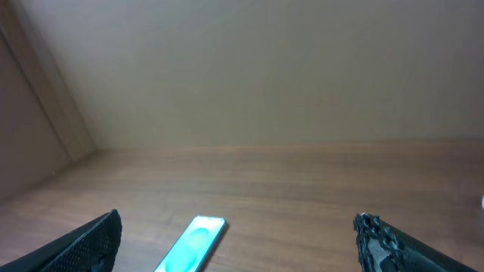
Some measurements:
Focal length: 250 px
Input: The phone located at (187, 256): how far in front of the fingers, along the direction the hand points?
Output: approx. 19.1 centimetres
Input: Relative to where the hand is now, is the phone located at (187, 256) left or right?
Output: left
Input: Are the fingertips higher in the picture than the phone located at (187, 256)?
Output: yes
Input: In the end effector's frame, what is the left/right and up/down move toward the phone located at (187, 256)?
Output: left 8.2 centimetres, then down 25.4 centimetres
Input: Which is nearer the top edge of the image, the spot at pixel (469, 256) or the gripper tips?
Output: the gripper tips
